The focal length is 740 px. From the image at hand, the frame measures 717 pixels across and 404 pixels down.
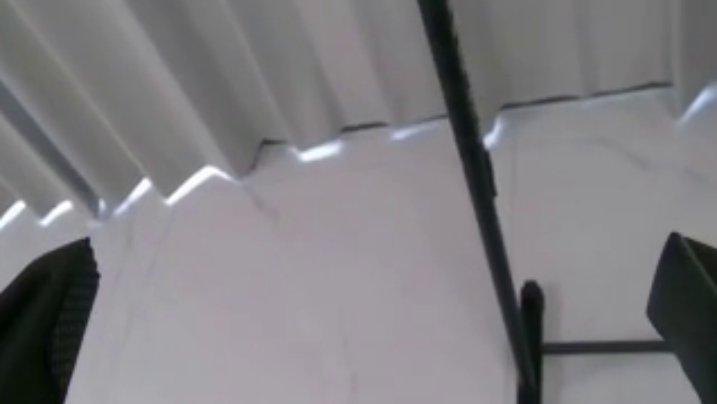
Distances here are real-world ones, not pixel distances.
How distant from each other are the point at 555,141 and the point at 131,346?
959 mm

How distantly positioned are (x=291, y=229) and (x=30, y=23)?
2.151ft

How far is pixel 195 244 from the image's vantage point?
1.607 meters

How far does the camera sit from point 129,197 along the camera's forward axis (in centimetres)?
177.9

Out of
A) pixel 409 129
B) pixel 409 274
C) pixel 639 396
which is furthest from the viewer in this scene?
pixel 409 129

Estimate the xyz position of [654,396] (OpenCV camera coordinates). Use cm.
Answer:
(45.1, 29.8, 111.2)

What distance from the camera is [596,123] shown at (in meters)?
1.521

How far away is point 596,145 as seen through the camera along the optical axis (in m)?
1.481

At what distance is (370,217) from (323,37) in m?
0.374

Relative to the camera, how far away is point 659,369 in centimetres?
113.7

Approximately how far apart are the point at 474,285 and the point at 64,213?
1.058 meters

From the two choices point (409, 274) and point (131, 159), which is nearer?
point (409, 274)

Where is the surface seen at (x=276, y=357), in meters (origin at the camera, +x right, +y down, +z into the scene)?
(-0.155, 0.295, 1.347)

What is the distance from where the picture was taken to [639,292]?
123.0cm

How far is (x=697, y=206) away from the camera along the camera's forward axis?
4.344 feet

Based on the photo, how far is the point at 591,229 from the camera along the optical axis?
4.445 ft

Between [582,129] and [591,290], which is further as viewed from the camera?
[582,129]

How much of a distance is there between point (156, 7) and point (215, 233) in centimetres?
48.4

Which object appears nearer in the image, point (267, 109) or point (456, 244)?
point (456, 244)

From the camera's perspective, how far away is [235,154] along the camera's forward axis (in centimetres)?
168.1

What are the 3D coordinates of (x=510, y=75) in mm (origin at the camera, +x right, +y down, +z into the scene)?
(307, -250, 1541)

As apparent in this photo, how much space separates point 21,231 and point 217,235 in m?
0.572

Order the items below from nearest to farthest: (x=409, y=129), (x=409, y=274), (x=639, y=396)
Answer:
(x=639, y=396) < (x=409, y=274) < (x=409, y=129)
